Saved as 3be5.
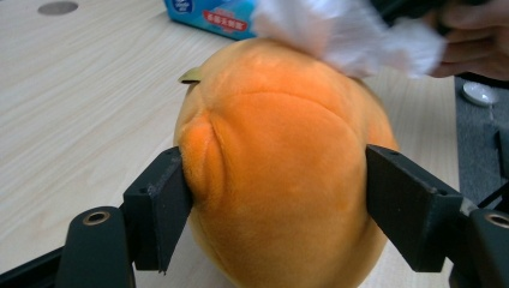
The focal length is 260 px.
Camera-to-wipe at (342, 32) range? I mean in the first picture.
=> 10.3 cm.
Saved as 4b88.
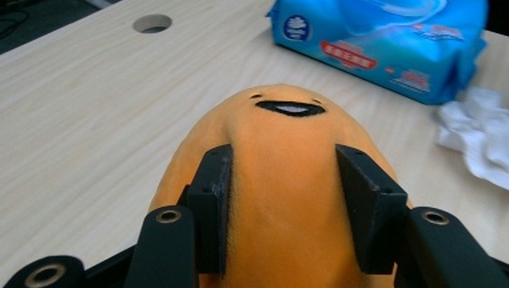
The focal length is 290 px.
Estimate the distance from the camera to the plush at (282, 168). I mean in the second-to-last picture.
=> 7.9 cm.
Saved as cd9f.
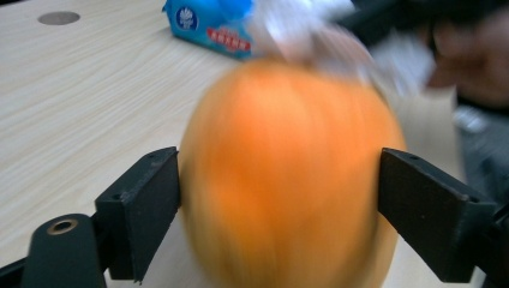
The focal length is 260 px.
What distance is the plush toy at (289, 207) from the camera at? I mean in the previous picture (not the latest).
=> 8.5 cm.
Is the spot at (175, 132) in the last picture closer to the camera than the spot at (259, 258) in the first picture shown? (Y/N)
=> N.
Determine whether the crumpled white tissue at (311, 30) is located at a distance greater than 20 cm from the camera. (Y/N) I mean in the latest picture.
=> N.
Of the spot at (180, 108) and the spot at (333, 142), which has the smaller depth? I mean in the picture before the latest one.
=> The spot at (333, 142).
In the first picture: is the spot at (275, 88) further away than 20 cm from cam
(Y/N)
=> N.
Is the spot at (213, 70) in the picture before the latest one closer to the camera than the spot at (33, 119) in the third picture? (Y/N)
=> N.
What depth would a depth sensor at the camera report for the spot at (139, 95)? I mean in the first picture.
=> 25.3 cm.
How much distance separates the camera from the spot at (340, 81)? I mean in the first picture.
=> 10.2 cm.
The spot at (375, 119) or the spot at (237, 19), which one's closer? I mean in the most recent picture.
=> The spot at (375, 119).
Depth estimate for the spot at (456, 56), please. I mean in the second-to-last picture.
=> 24.5 cm.
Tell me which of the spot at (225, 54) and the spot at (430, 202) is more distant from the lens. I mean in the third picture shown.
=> The spot at (225, 54).
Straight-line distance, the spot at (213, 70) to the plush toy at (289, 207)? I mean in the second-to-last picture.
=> 25.8 cm.
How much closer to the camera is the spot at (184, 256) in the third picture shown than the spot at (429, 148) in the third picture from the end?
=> 7.1 cm.
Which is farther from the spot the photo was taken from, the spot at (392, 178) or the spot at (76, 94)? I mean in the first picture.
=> The spot at (76, 94).
